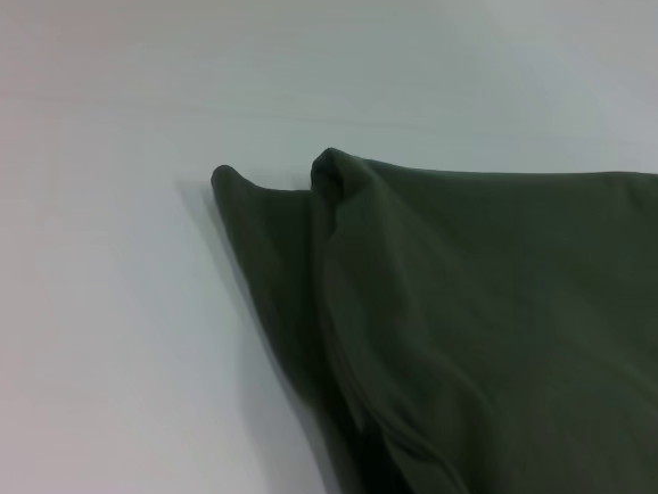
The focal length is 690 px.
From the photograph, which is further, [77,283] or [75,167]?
[75,167]

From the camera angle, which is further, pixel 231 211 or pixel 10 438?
pixel 231 211

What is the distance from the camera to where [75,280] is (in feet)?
0.818

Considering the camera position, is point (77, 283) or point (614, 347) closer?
point (77, 283)

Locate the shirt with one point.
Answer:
(498, 347)

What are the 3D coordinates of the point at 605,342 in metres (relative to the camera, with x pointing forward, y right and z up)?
(0.298, 0.117, -0.040)

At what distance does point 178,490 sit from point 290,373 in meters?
0.058

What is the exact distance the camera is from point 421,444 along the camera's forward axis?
209mm

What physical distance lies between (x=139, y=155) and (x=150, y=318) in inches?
3.92

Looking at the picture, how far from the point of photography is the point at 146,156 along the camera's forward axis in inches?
12.50

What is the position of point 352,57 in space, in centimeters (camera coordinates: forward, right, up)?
(47.1, 1.6, 12.8)

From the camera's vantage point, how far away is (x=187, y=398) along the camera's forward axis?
0.228m

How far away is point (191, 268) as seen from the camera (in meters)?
0.272

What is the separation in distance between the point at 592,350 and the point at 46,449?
20.8cm

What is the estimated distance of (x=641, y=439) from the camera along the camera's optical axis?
258 mm

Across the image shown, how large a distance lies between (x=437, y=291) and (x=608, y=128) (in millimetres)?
301

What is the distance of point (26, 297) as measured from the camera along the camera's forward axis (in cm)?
23.7

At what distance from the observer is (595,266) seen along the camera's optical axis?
1.135 ft
